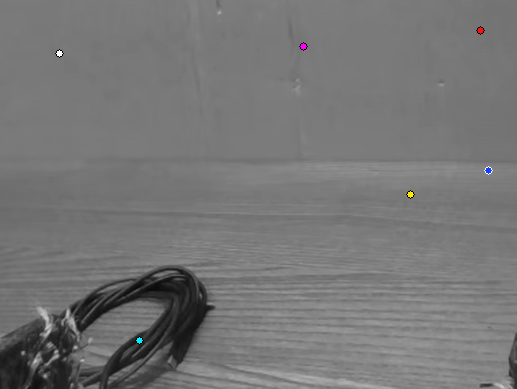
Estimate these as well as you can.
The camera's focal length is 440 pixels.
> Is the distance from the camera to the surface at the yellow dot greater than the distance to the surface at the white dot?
Nope.
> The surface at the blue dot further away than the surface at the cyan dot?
Yep.
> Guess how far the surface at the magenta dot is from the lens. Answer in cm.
About 58.0 centimetres.
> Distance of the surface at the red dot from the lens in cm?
About 50.2 centimetres.
